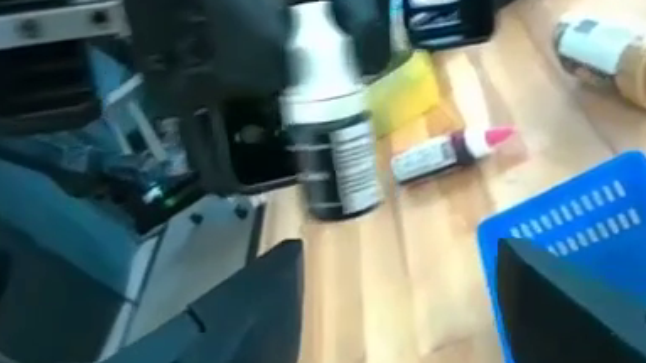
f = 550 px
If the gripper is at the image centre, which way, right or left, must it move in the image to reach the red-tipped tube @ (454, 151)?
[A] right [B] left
A
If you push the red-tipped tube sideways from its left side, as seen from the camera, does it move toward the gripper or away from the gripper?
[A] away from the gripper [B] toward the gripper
A
